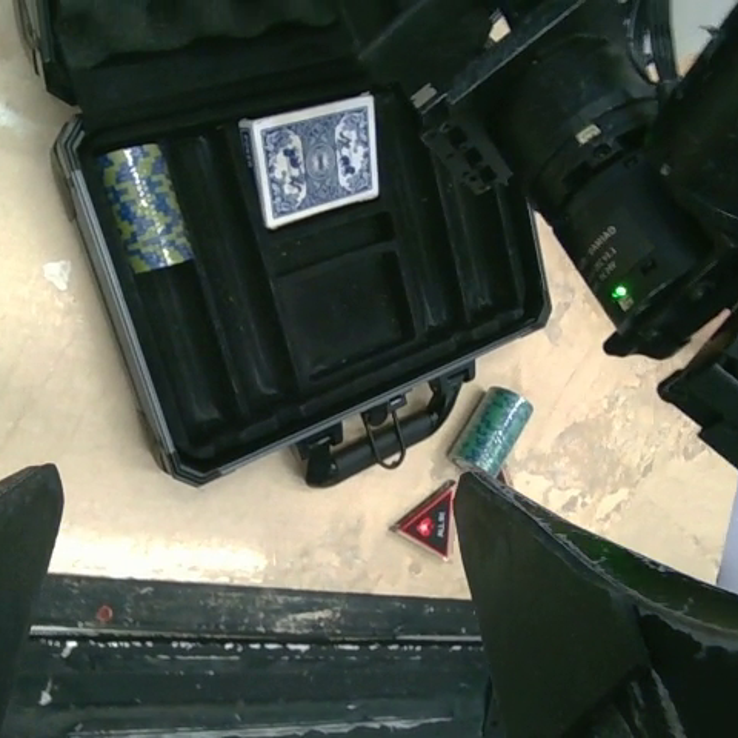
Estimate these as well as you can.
What would you say the width of the blue patterned card deck is? 6.6 cm.
Next: the blue patterned card deck or the teal chip roll, which is closer to the camera? The teal chip roll.
Find the depth of the open black foam-lined briefcase. 47.2 cm.
